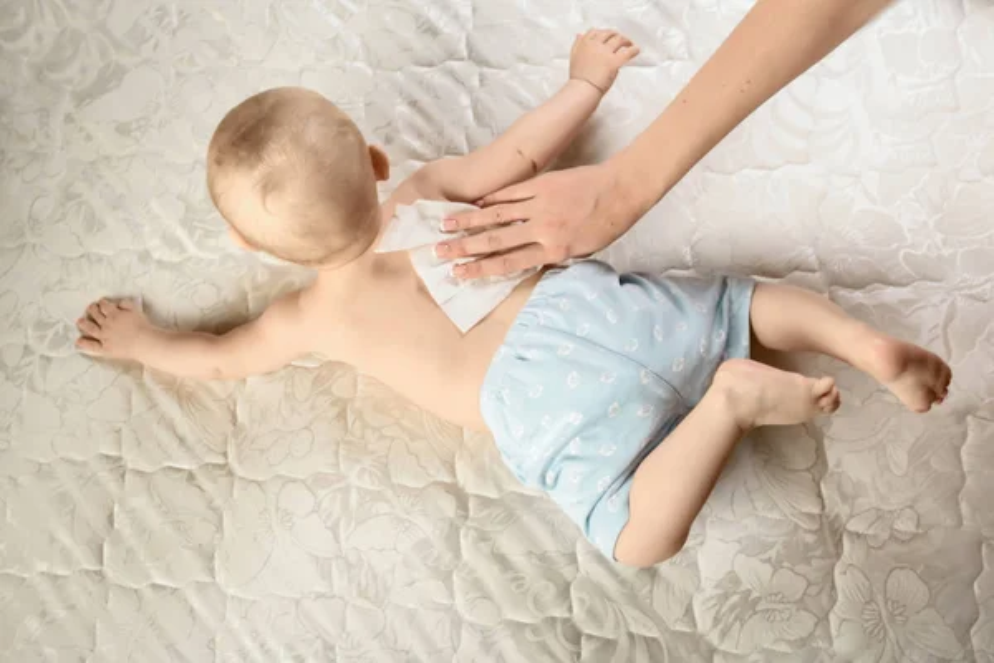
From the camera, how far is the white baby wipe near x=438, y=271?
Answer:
117.9 centimeters.
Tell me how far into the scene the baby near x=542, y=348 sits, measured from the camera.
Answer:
Its depth is about 114.8 centimeters.
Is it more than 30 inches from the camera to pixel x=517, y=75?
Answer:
Yes
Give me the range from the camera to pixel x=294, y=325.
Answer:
Roughly 123.2 centimeters.
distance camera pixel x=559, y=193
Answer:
Roughly 114.4 centimeters from the viewpoint.
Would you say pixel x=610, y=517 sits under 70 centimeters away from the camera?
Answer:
No
